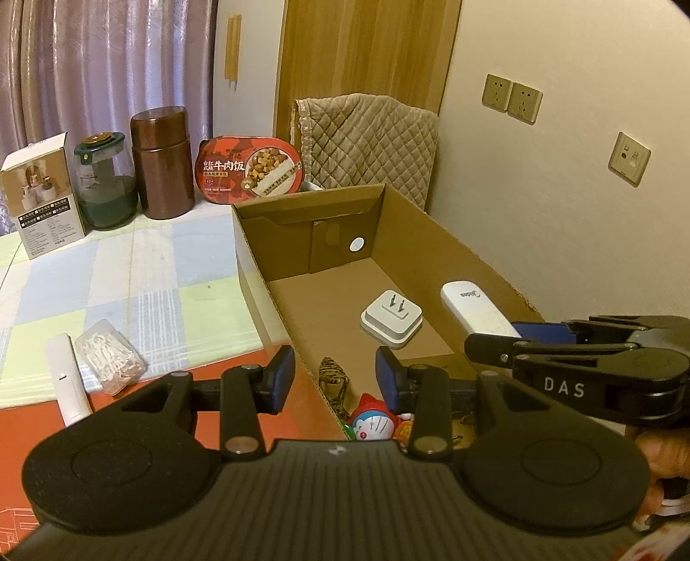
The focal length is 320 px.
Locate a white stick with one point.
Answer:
(67, 384)

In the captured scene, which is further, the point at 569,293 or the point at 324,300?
the point at 569,293

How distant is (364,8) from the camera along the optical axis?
0.54m

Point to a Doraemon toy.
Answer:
[371, 421]

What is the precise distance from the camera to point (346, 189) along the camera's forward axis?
39.7 cm

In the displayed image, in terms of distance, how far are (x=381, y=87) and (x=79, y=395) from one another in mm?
842

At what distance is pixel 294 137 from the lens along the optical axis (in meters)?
0.65

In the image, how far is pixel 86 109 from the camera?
2.963 ft

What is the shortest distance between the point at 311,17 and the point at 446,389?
0.71 meters

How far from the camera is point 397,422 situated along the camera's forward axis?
26.4cm

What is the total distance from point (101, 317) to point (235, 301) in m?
0.19

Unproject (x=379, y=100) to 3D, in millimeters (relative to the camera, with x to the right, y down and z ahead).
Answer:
(101, -411, 675)

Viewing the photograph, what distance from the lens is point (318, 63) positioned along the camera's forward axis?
58.8 cm

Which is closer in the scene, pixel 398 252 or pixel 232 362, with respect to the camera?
pixel 232 362

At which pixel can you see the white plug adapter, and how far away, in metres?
(391,317), 0.374 metres

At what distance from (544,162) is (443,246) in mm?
508

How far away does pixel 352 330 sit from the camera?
39.0 cm

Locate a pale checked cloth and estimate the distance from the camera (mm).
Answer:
[130,276], 407 mm

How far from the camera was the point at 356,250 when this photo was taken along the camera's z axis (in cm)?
48.3

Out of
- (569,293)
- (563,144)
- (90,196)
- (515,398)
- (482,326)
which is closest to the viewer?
(515,398)

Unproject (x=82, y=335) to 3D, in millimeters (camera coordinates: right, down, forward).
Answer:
(-299, 71, 287)
